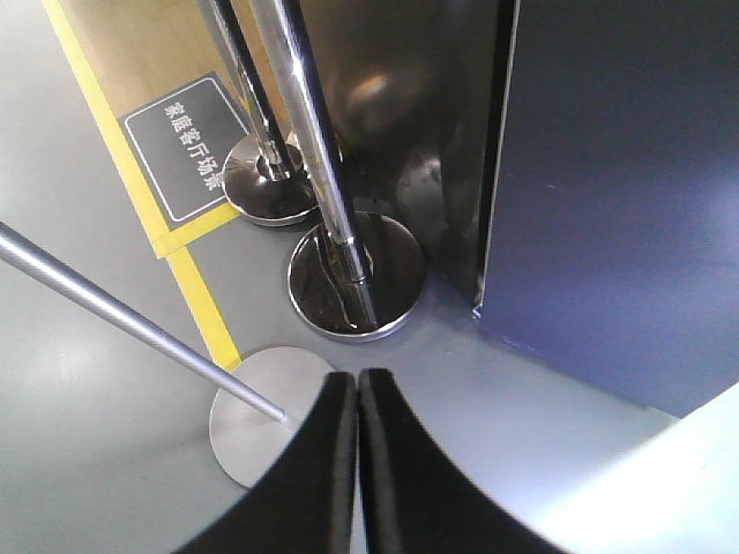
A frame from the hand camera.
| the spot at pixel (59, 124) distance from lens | 63.0 inches. |
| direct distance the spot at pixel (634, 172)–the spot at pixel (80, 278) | 20.5 inches. |
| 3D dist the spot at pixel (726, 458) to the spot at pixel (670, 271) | 21.9 inches. |
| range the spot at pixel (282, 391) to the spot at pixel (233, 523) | 43.1 inches. |
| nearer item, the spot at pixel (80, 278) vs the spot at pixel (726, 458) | The spot at pixel (80, 278). |
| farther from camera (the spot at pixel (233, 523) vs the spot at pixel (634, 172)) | The spot at pixel (634, 172). |
